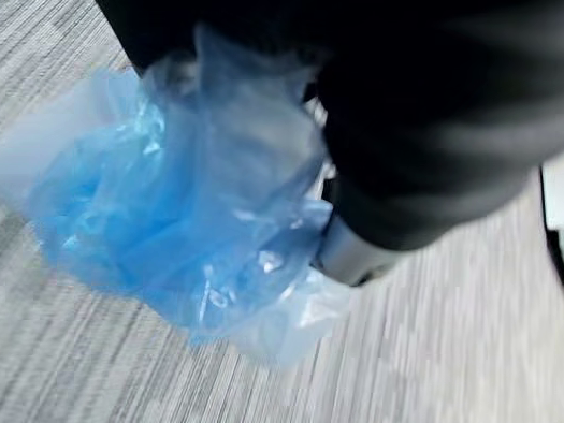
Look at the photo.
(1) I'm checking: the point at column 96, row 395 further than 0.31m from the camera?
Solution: yes
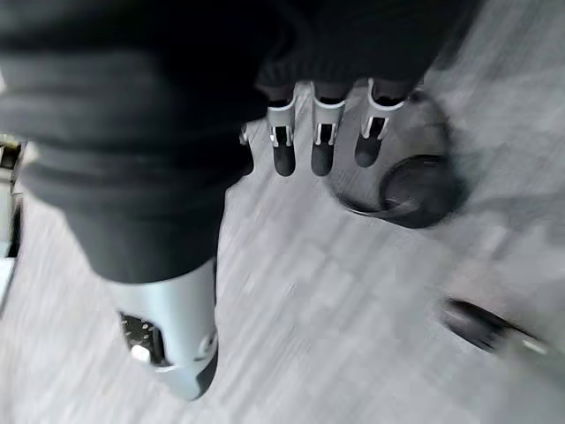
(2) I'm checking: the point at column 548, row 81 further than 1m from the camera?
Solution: no
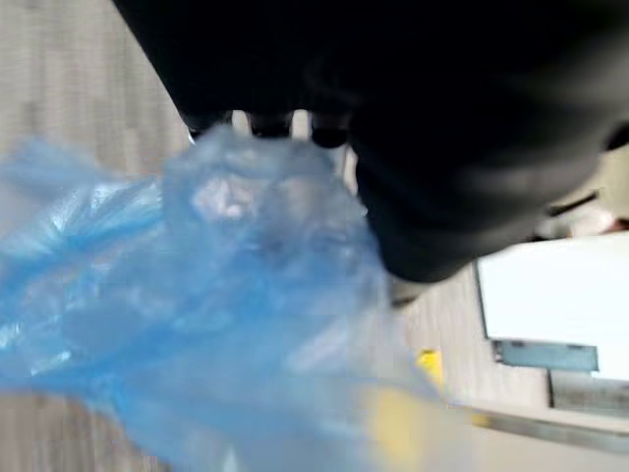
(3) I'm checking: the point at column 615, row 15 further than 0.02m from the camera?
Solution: yes
